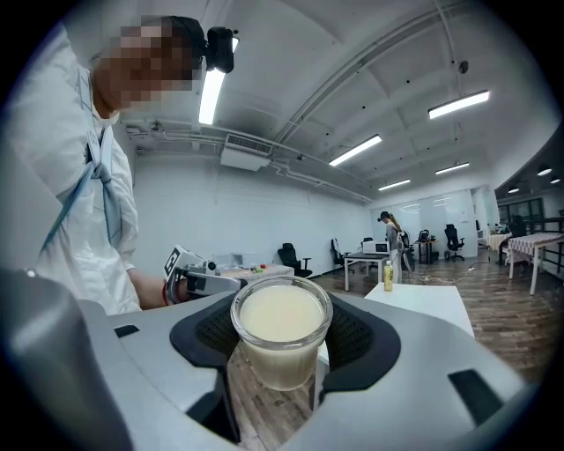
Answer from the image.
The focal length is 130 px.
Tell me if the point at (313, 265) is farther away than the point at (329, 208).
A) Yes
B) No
B)
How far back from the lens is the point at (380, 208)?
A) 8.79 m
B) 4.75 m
B)
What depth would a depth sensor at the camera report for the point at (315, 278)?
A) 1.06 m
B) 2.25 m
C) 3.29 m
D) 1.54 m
C)
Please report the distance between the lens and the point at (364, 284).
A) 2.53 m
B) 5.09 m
A)
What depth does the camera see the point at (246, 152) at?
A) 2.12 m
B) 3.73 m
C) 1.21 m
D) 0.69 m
A)
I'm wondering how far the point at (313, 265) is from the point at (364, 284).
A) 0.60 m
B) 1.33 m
B)
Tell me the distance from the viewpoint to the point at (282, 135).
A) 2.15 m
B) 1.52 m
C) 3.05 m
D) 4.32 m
A)
